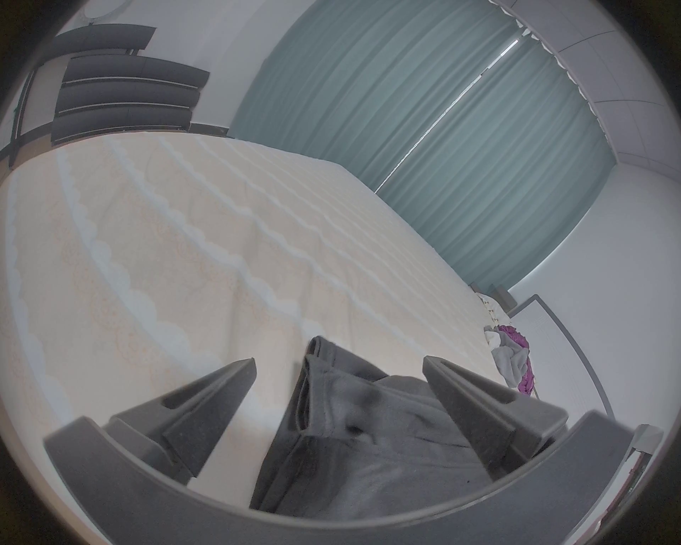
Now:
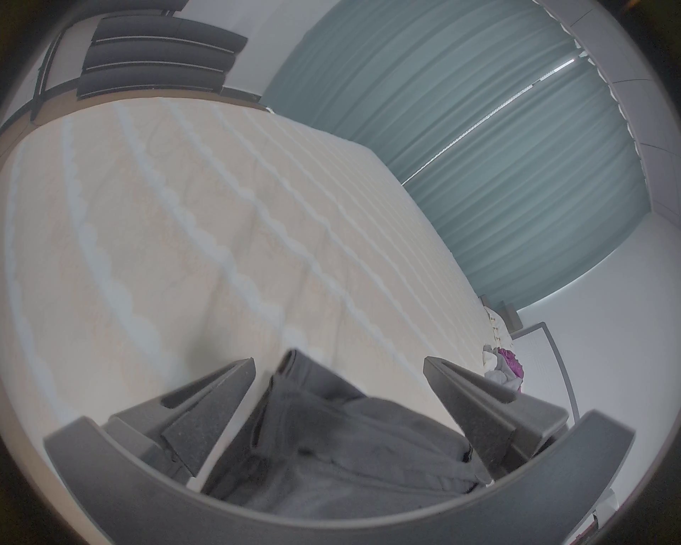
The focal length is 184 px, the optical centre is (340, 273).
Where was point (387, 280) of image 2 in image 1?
[382, 275]
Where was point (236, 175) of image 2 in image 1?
[231, 196]
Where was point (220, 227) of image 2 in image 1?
[228, 240]
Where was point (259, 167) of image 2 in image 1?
[249, 188]
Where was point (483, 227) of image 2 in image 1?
[459, 219]
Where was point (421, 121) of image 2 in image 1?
[384, 130]
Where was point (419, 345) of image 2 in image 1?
[423, 329]
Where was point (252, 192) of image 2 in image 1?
[249, 210]
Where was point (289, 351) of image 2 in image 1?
[313, 339]
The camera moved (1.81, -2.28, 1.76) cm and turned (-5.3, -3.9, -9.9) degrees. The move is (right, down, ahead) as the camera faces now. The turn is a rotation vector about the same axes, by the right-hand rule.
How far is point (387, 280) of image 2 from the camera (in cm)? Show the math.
Match in image 1: (382, 275)
Lens distortion: small
Corrected for the turn = (382, 275) rotated by (5.3, 3.9, 9.9) degrees = (396, 266)
Shift in y = 266 - 280 = -14 px
Pixels from centre = 266 - 273 = -7 px
Depth = (focal length * move down - pixels from centre * move ahead) / shift = (184 * (-2.28) - (-7) * 1.76) / (-14) = (-419.52 - (-12.32)) / (-14) = -407.2 / (-14) = 29.1 cm
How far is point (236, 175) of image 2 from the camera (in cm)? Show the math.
Match in image 1: (231, 196)
Lens distortion: too large to triangulate
Depth ~ 18.7 cm
